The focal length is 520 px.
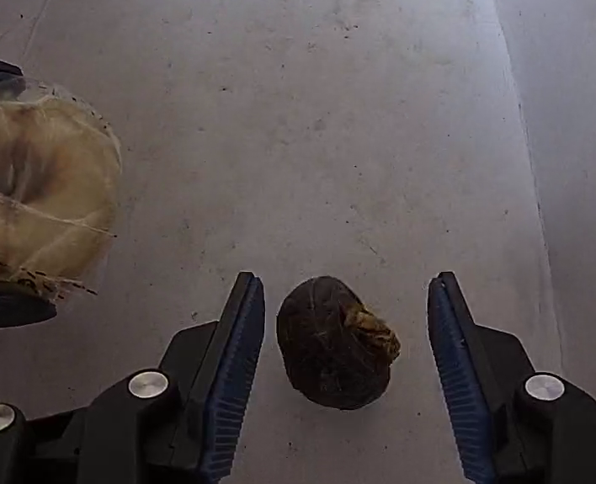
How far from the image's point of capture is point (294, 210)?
19.3cm

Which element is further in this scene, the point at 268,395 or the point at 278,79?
the point at 278,79

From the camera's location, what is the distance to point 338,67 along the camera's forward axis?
218mm

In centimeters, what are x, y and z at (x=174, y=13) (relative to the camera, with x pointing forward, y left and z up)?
(22.5, 6.1, 10.6)

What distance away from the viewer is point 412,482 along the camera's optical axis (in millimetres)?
160

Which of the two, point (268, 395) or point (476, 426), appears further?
point (268, 395)

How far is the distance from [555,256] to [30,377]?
20.1cm

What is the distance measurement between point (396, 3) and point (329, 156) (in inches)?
3.80

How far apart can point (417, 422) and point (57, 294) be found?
121mm

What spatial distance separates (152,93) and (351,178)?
9.1cm

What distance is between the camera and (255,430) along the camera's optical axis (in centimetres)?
16.4

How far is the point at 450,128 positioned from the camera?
8.30 inches

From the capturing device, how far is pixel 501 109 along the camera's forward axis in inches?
8.50

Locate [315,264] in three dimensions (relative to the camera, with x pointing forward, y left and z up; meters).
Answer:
(0.186, -0.006, -0.008)

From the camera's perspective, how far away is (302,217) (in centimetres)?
19.3

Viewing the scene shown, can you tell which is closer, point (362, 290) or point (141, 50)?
point (362, 290)

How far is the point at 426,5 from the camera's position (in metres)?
0.24

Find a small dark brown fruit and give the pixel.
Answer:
(335, 344)
